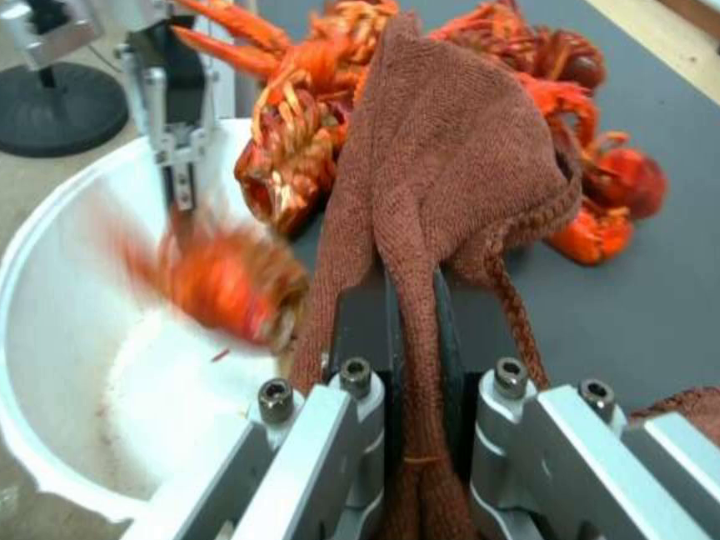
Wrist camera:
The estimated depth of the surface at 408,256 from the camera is 0.117 m.
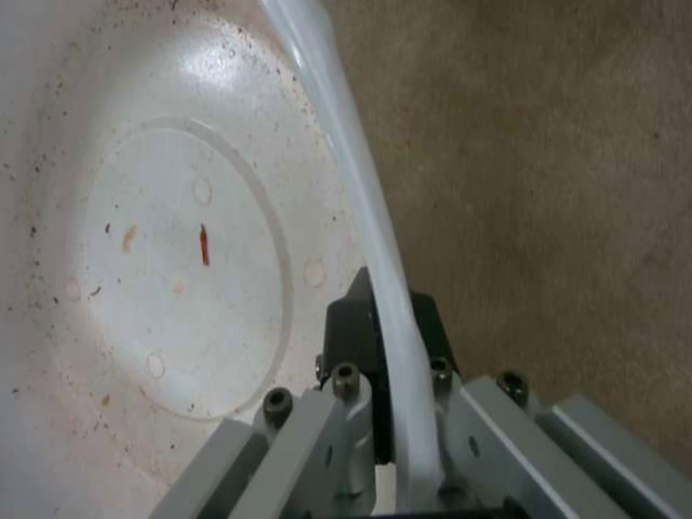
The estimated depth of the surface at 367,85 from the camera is 0.691 m.
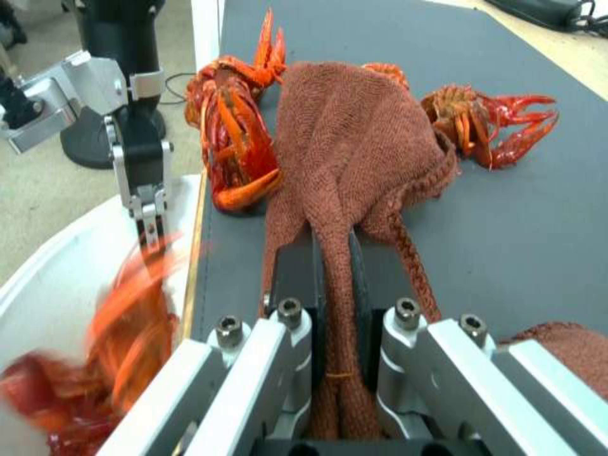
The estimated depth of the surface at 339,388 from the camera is 0.103 m.
